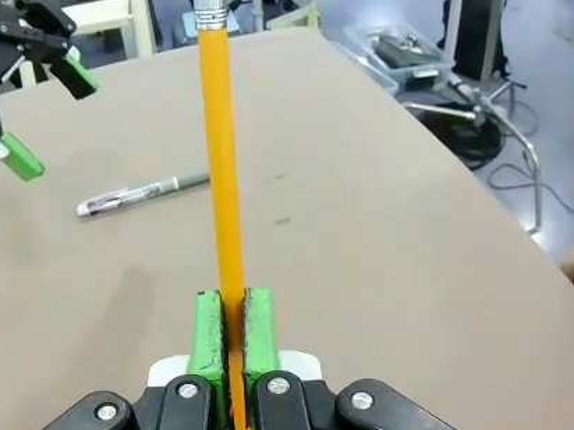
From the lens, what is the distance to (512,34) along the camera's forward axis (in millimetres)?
2768

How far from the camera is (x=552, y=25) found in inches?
114.65

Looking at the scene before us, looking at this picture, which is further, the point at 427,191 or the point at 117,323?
the point at 427,191

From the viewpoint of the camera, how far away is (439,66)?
2.106 meters

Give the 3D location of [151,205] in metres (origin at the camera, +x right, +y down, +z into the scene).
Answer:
(-0.116, -0.008, 0.423)

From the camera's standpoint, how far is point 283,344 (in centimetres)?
32.4

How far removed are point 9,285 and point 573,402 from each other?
42.4 cm

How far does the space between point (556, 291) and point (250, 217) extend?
0.830ft

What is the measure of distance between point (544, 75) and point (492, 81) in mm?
501

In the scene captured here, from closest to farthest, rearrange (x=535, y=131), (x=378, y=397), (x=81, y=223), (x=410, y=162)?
(x=378, y=397) → (x=81, y=223) → (x=410, y=162) → (x=535, y=131)

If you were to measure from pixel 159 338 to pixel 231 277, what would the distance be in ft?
0.698

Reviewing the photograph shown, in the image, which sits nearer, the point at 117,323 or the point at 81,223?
the point at 117,323

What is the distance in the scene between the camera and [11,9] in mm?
301

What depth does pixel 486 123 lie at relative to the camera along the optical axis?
1.926m

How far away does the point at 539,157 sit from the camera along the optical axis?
1876 millimetres

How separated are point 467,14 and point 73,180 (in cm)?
202.4

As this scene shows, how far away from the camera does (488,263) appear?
1.222 feet

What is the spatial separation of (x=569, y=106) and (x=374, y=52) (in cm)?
100.7

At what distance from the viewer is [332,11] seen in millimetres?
2827

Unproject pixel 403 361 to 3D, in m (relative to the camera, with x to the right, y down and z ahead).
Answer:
(0.077, 0.094, 0.314)

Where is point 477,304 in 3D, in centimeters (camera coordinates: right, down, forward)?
(13.9, 6.4, 34.6)

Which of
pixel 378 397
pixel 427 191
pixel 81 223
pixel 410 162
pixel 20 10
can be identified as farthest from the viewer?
pixel 410 162

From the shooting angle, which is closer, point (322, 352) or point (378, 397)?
point (378, 397)
